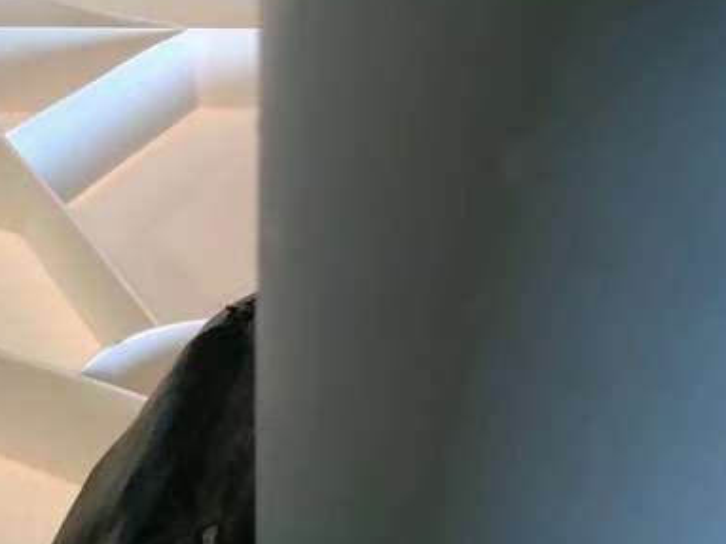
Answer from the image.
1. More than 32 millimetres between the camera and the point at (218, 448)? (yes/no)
yes
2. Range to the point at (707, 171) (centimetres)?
around 4.7 centimetres
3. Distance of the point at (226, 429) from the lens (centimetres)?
around 6.6 centimetres
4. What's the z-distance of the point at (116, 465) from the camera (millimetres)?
around 66 millimetres
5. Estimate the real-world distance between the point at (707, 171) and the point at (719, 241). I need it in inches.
around 0.2 inches
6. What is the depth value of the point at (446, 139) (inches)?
around 1.9 inches
